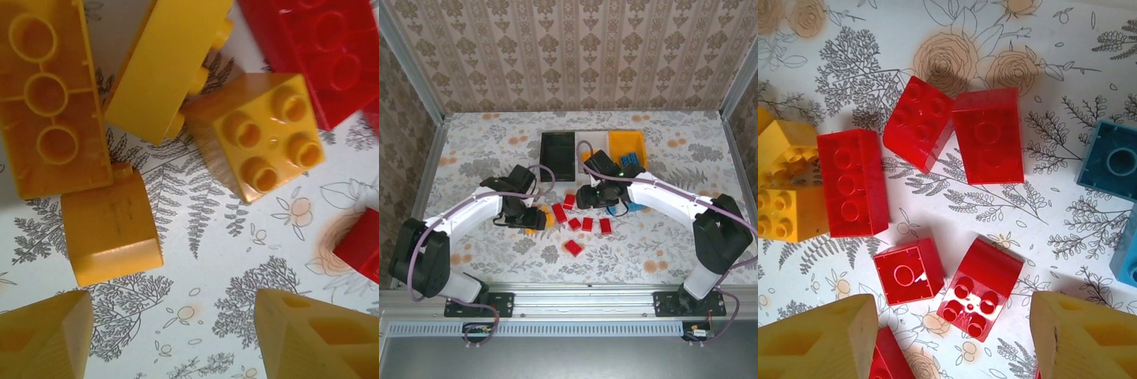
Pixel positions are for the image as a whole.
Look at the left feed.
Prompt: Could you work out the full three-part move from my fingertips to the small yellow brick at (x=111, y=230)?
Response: Left: 2.2 cm, then up: 1.2 cm, then forward: 2.2 cm.

